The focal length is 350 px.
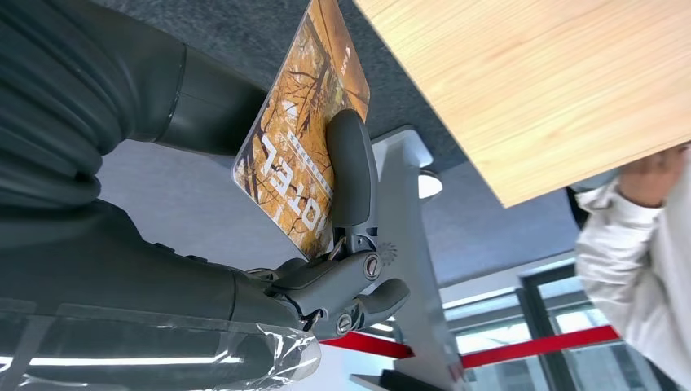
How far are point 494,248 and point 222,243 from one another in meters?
2.052

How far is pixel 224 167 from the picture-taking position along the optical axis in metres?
1.531

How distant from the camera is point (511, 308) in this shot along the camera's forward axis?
3.352 m

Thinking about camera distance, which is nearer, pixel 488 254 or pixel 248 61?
pixel 248 61

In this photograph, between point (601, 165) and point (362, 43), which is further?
point (362, 43)

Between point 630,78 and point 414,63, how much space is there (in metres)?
0.229

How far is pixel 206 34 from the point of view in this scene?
1038 mm

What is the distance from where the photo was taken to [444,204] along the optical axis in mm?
2048

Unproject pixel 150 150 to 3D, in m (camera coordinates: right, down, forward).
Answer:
(-0.772, -0.200, 1.388)

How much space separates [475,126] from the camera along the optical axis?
38.3 cm

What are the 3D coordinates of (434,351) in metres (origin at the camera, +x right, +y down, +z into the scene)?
(0.266, 0.445, 1.029)

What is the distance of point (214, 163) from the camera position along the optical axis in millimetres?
1504

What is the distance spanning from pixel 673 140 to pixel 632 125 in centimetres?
8.7

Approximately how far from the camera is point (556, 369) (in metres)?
2.508

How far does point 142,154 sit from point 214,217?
531 mm

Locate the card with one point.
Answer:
(297,147)

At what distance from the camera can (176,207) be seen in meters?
1.715

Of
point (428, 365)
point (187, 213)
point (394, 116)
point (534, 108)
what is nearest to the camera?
point (534, 108)
